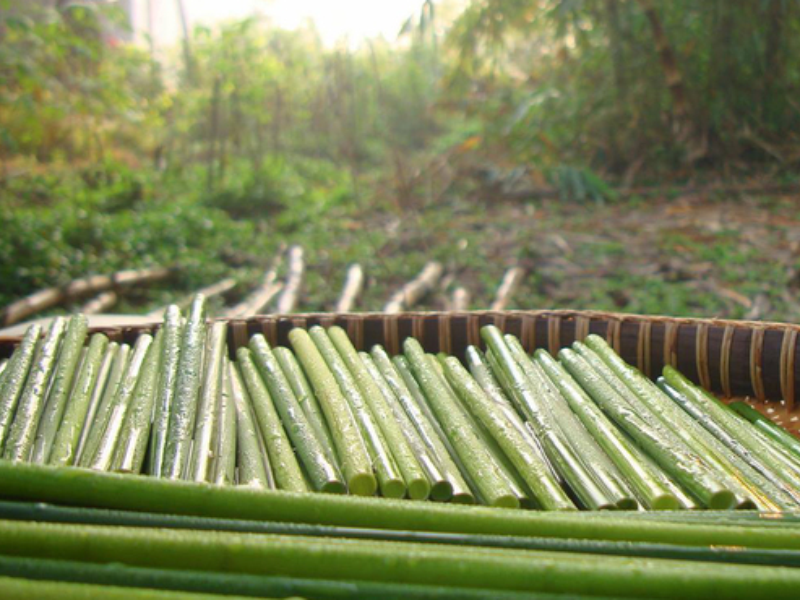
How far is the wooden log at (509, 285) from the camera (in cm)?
148.8
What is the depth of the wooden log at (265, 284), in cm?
154.0
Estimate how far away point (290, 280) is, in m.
1.580
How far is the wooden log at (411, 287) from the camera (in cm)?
151.3
